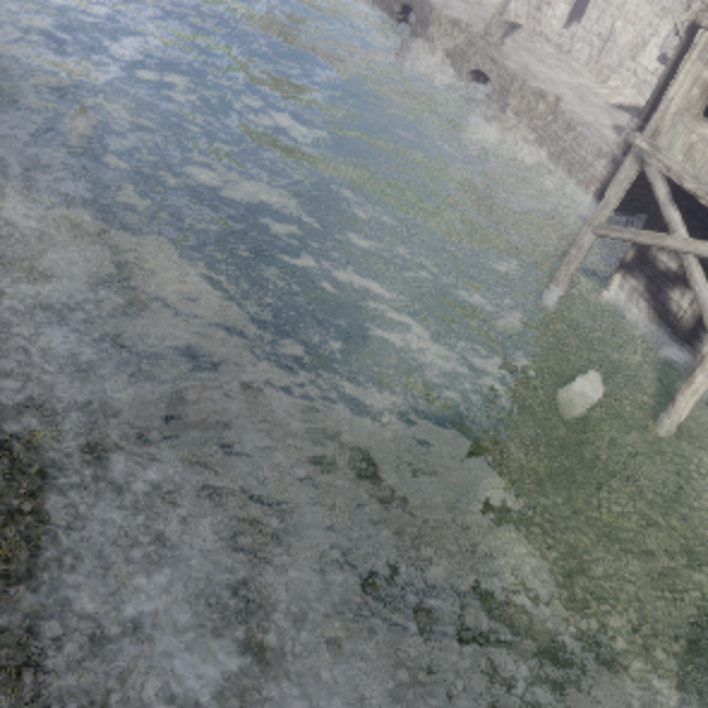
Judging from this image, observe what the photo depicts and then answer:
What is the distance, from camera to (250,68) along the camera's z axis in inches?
1091

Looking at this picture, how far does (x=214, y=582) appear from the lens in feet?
34.8

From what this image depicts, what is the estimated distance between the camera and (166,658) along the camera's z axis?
9452 mm

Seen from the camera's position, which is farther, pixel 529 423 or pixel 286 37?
pixel 286 37

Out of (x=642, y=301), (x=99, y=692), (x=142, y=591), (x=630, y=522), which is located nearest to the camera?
(x=99, y=692)

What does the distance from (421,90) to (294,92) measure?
6255 mm

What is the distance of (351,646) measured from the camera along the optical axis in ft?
34.5

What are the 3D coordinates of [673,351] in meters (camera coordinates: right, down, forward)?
(8.14, -0.09, 19.23)

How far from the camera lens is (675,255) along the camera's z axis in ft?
63.1

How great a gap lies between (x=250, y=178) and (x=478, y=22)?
2000 centimetres

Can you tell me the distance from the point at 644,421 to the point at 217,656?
1112 centimetres

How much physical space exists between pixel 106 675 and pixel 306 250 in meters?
11.8

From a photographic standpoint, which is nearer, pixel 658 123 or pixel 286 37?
pixel 658 123

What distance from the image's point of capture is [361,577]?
11.5 metres

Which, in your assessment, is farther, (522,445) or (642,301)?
(642,301)

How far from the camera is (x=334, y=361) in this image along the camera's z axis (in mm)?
15638

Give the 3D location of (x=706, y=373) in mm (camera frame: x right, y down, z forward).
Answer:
(7457, 380, 15939)

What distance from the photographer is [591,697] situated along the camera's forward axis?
11023 millimetres

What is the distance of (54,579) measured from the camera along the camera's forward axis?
966 centimetres

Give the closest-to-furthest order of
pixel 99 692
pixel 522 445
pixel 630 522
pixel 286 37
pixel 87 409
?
1. pixel 99 692
2. pixel 87 409
3. pixel 630 522
4. pixel 522 445
5. pixel 286 37

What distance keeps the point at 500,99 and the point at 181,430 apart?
23062 mm

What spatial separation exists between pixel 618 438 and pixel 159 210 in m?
11.6

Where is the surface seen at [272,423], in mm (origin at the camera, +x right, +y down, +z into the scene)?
(-1408, 1195, 13575)
